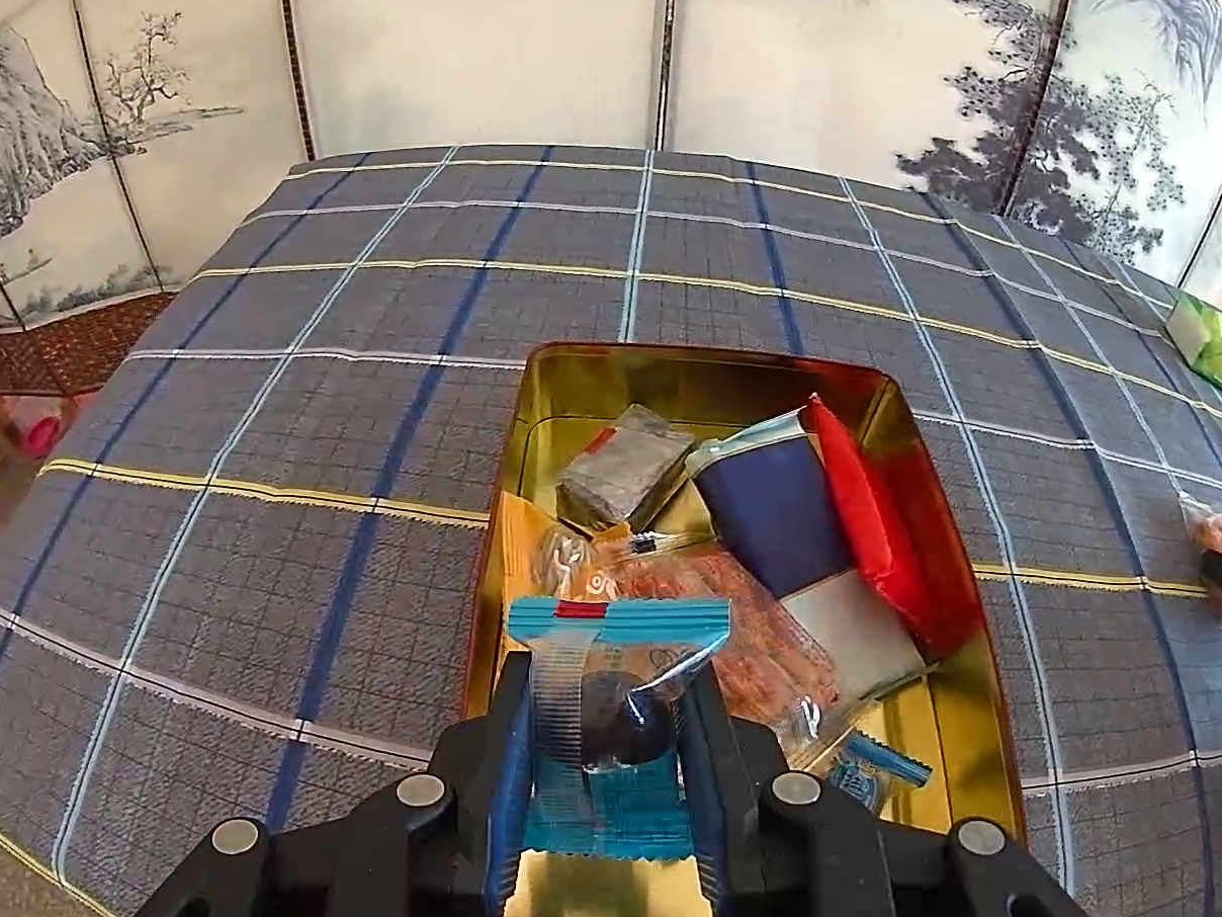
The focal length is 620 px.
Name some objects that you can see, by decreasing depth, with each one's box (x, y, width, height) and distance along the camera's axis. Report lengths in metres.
1. red packet: [806, 395, 176, 263], 0.244 m
2. clear plastic food packet: [608, 534, 231, 227], 0.190 m
3. clear plastic food packet: [508, 597, 222, 262], 0.107 m

